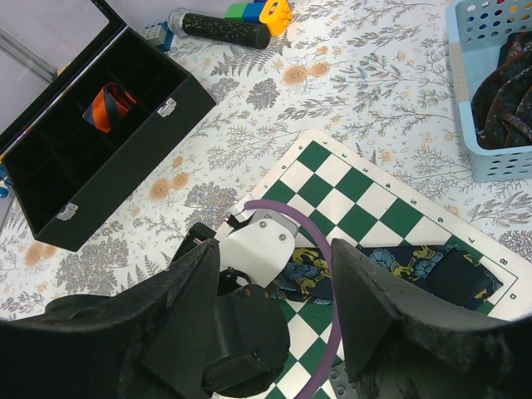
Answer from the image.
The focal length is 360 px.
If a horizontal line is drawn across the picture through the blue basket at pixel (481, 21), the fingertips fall below it.
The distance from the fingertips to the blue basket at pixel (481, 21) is 17.5 inches.
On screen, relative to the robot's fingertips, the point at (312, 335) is lower.
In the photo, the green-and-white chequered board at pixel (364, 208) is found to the right of the gripper.
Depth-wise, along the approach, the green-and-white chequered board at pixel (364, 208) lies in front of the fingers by 7.9 inches.
